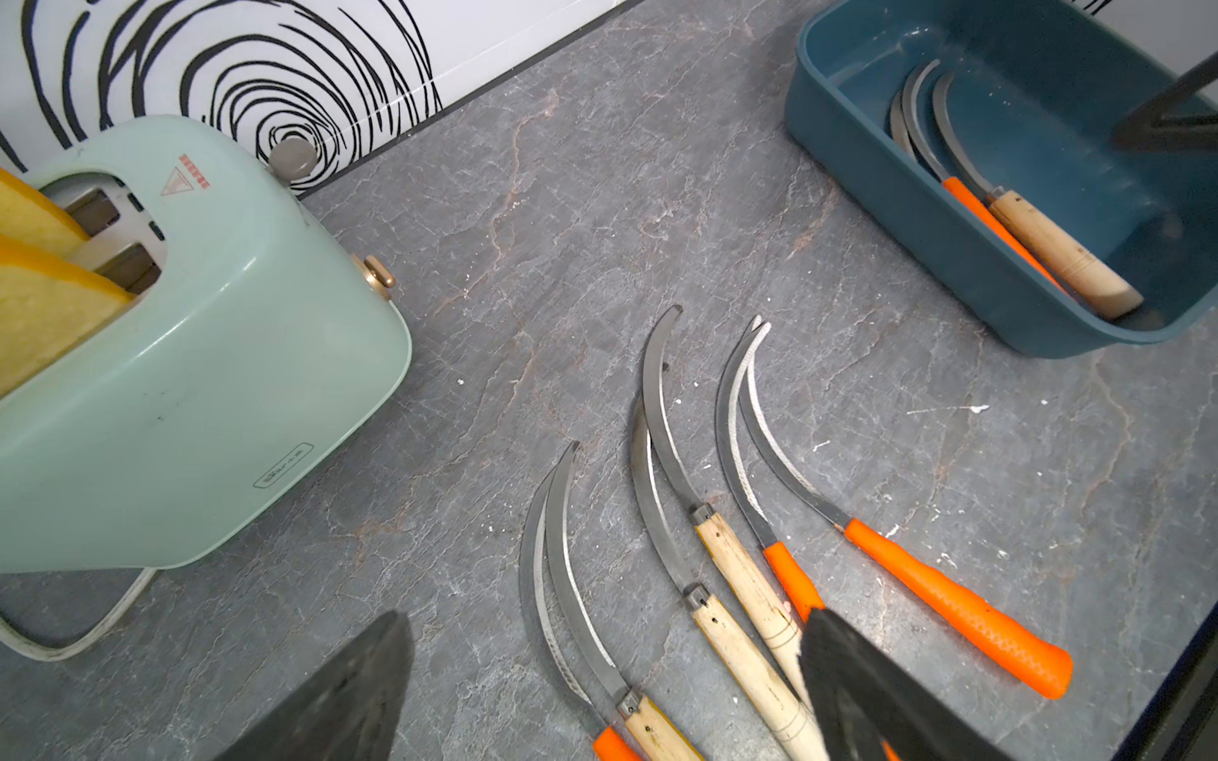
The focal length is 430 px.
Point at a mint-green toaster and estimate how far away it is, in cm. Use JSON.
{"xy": [158, 437], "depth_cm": 20.5}
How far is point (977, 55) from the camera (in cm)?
43.8
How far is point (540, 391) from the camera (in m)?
0.344
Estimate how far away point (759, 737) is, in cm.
27.5
